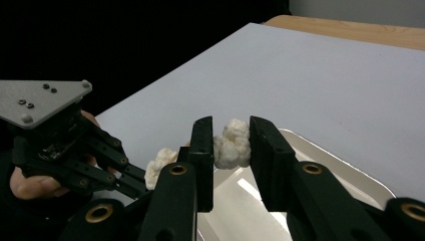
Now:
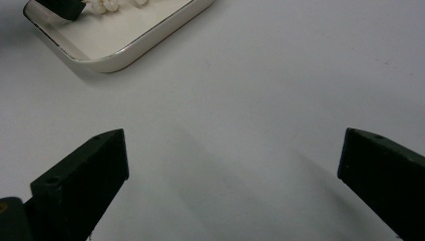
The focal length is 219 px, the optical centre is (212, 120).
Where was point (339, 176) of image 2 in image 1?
on the gripper
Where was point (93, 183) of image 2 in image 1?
on the gripper
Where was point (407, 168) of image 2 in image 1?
on the gripper
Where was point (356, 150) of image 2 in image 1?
on the gripper
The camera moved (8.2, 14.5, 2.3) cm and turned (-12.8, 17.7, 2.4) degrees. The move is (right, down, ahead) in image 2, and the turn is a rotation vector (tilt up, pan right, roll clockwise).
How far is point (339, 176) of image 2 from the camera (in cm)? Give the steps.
Match in image 1: it moves with the camera, so can't triangulate
Depth ~ 10.4 cm
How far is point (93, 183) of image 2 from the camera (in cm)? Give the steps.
Match in image 1: it moves with the camera, so can't triangulate
Depth ~ 6.8 cm
